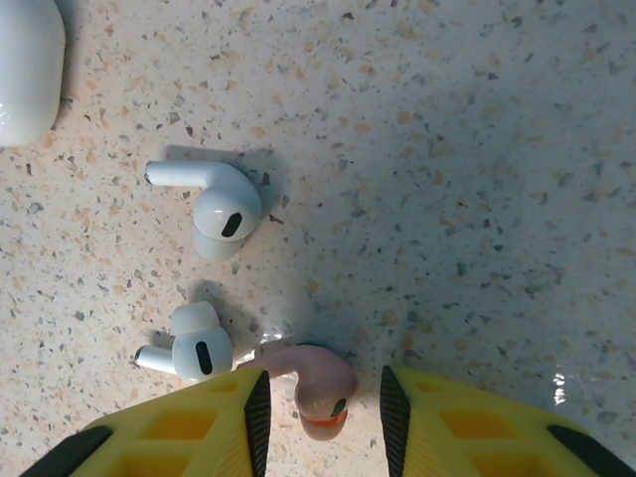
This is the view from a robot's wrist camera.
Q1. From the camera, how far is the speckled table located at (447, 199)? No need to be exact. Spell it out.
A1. Eighty-four millimetres.

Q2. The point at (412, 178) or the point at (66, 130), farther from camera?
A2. The point at (66, 130).

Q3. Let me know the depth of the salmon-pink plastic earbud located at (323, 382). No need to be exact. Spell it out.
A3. Ninety-one millimetres.

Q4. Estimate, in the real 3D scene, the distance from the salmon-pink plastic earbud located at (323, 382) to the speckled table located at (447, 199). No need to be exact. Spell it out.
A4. Fifty millimetres.

